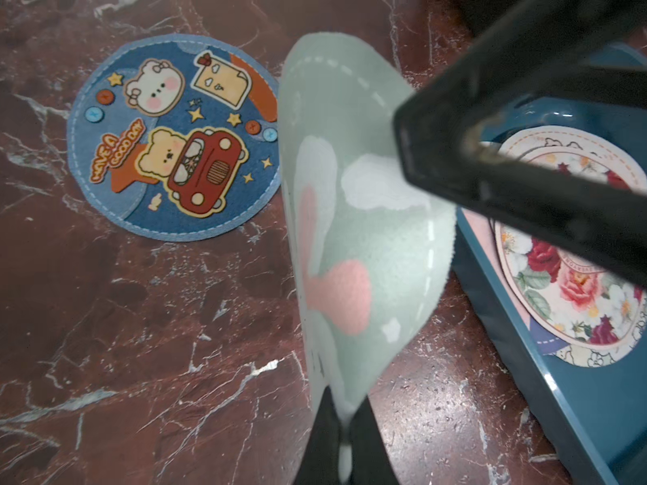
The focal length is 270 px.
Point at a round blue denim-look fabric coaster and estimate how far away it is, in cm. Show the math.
Pixel: (172, 138)
Edge pixels: (170, 34), (175, 241)
Apparent size = sqrt((175 - 170)^2 + (241 - 34)^2) = 207 px
Physical size ≈ 18.3 cm
Depth = focal length * physical size / apparent size = 270 * 18.3 / 207 = 23.9 cm
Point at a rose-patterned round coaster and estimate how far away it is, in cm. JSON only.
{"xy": [565, 289], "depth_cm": 23.7}
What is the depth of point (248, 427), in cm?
20.8
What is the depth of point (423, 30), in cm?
30.2
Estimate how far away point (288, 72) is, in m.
0.086
